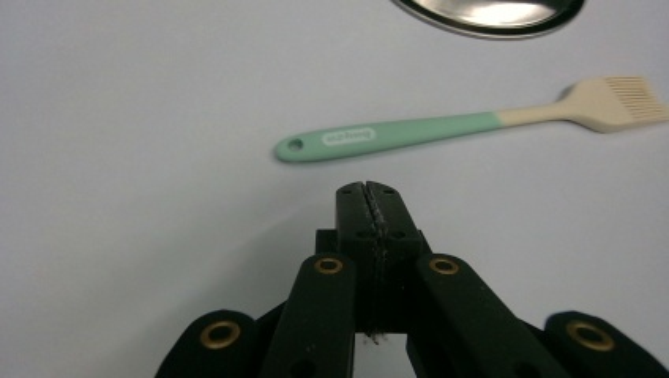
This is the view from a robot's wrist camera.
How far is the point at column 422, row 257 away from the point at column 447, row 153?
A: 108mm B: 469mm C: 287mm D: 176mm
A
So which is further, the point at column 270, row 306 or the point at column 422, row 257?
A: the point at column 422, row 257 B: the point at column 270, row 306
B
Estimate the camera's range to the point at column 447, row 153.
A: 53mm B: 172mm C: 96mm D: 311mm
B
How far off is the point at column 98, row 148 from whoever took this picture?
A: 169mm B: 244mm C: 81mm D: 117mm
A
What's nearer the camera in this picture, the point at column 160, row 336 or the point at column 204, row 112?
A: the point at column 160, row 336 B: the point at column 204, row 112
A
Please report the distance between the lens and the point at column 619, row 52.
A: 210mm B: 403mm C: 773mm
A
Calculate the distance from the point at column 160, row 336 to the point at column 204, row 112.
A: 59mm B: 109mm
B
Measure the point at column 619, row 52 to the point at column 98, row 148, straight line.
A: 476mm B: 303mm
B
